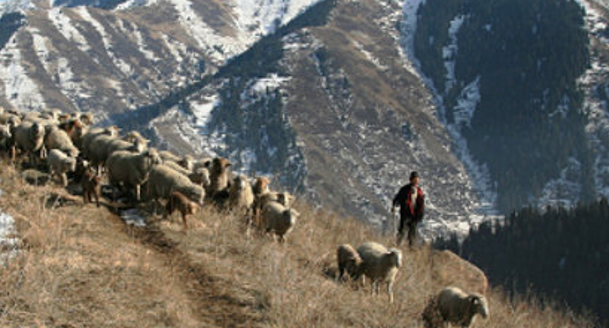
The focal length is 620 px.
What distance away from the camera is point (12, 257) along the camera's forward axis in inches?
369

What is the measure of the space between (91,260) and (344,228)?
12.2 m

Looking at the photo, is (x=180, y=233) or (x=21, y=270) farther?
(x=180, y=233)

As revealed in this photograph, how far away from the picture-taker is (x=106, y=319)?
8.49 meters

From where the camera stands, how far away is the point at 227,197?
17.8 m

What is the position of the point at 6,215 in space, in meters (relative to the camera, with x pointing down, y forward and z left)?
(1.00, 11.64, 5.79)

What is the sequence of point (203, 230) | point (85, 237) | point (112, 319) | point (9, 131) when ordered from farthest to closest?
point (9, 131)
point (203, 230)
point (85, 237)
point (112, 319)

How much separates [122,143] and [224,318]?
8598mm

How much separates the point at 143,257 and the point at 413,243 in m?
11.7

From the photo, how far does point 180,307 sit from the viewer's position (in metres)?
9.59

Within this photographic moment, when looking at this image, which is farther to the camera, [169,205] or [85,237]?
[169,205]

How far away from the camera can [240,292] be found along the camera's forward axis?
11.1 metres

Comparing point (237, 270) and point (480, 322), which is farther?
point (480, 322)

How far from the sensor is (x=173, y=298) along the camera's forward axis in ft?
32.2

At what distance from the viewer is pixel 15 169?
51.4 feet

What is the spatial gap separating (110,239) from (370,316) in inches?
209

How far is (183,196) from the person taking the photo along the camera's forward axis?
14.2 metres

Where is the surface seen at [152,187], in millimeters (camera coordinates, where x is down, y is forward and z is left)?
(568, 14991, 3735)

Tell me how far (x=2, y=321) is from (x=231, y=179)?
11737 millimetres

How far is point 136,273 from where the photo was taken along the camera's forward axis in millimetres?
10444

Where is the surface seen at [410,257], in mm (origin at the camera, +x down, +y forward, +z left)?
(2903, 19684, -3274)

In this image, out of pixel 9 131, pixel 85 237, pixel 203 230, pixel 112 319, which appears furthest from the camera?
pixel 9 131

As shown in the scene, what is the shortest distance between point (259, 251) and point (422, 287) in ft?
17.7
